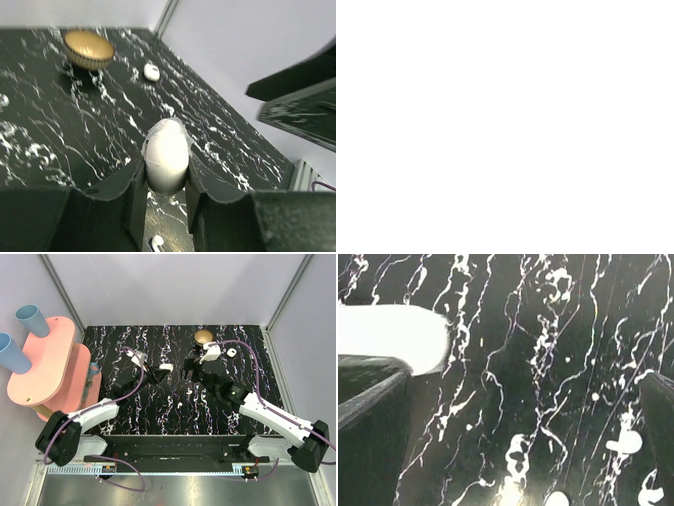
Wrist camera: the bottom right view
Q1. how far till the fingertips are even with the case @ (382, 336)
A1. The approach-axis offset between the TCP and the case @ (382, 336) is 4.4 centimeters.

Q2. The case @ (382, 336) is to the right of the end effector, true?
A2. No.

